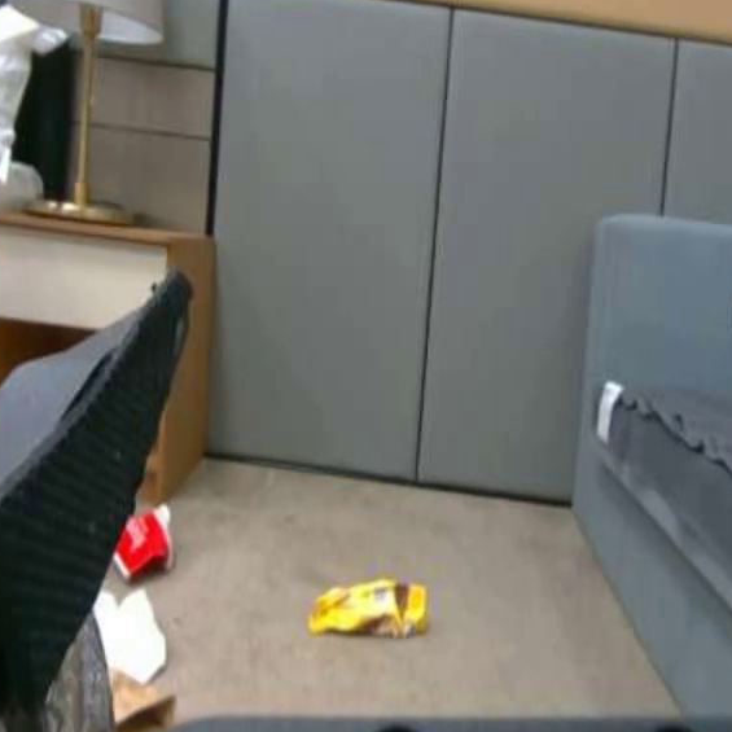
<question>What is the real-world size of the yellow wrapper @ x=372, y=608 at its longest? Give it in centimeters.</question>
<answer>17.8</answer>
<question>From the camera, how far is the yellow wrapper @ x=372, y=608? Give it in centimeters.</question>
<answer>98.8</answer>
